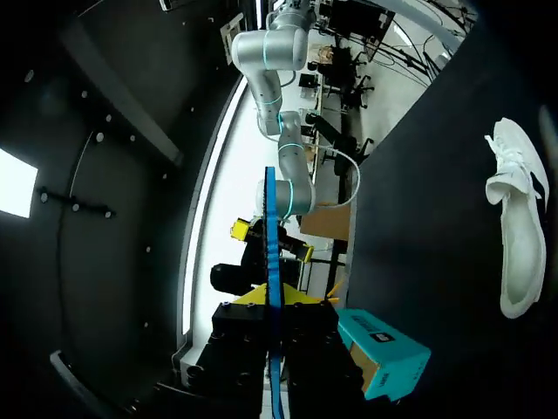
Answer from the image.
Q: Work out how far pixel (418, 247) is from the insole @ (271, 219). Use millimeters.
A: It's about 465 millimeters.
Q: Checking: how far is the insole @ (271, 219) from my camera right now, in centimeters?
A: The depth is 10.5 centimeters.
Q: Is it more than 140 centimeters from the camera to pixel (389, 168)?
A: No.
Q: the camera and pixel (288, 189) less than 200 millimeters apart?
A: No.
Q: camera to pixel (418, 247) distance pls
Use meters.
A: It's about 0.370 meters away.
